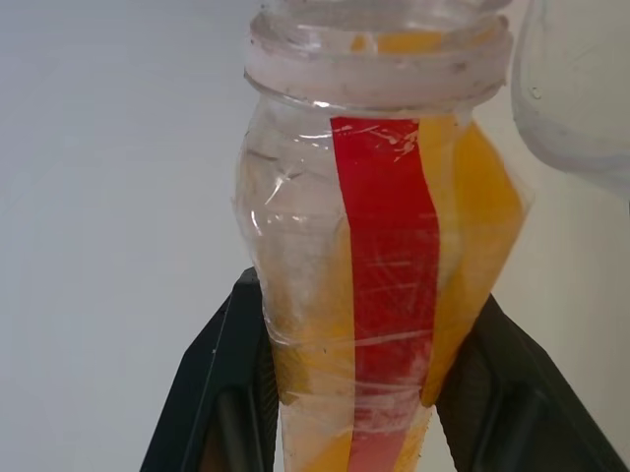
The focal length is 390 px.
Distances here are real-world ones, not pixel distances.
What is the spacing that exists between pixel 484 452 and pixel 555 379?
1.7 centimetres

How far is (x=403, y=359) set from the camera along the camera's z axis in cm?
6.3

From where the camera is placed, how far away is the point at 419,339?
6.2 cm

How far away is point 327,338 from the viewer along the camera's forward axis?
0.06 meters

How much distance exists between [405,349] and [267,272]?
0.03 m

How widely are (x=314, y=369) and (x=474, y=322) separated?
0.03 metres

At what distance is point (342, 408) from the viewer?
68 millimetres

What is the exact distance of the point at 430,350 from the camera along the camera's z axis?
64mm

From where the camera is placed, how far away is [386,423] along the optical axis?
7.0 cm

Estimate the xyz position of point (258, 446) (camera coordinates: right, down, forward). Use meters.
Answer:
(-0.011, 0.040, 0.074)

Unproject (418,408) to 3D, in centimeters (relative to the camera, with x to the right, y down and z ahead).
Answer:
(1.9, 3.1, 7.2)

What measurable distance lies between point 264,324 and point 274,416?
0.086 feet

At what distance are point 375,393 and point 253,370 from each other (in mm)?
21

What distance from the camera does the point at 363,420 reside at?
0.07 meters

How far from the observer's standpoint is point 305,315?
0.06m

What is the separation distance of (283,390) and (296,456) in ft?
0.06

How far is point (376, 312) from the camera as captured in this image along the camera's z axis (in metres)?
0.06

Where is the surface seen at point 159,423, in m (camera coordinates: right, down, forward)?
(-0.023, 0.027, 0.057)
